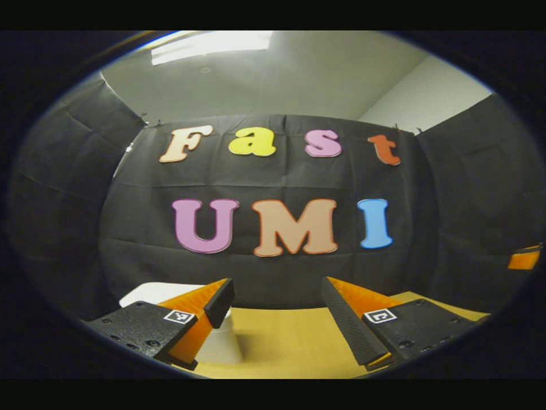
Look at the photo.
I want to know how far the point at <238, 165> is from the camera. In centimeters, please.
Approx. 78.0 centimeters.

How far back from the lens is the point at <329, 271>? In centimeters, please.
Approx. 66.5 centimeters.

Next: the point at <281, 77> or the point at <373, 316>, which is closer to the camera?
The point at <373, 316>.

